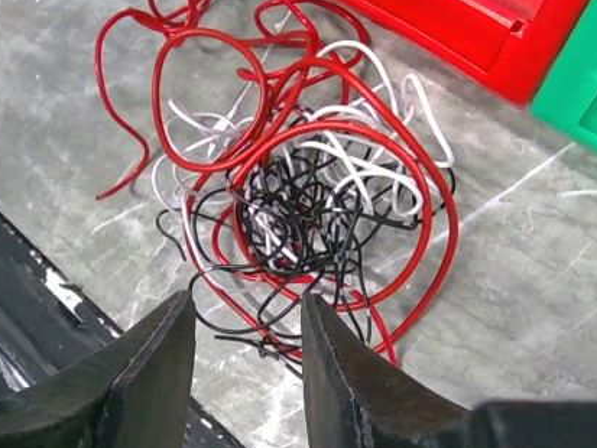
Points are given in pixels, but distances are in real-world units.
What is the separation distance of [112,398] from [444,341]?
174mm

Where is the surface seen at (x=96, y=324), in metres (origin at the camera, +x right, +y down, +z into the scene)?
(-0.108, 0.054, 0.297)

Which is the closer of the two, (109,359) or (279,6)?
(109,359)

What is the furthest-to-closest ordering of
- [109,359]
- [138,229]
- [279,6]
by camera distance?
1. [138,229]
2. [279,6]
3. [109,359]

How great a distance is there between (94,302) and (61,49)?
142 mm

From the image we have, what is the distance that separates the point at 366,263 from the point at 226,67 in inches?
4.50

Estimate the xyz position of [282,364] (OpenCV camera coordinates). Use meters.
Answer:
(-0.007, 0.064, 0.256)

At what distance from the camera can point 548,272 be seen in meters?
0.215

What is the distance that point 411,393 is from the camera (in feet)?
0.271

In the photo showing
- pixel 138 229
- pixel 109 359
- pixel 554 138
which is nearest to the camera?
pixel 109 359

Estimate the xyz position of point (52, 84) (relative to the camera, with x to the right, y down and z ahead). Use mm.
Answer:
(-138, -78, 313)

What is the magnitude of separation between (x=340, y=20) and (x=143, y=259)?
14.9 centimetres

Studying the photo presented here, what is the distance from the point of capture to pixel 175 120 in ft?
0.921

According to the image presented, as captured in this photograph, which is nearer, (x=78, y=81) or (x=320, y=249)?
(x=320, y=249)

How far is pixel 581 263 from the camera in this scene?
21.1 cm

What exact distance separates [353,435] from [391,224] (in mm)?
171

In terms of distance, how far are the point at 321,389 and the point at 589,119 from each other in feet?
0.424

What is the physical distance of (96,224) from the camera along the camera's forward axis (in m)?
0.300

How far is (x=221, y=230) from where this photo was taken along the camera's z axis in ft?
0.885

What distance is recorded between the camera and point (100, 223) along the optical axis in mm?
298

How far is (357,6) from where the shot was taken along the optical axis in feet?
0.698

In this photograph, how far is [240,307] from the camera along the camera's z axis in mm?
263
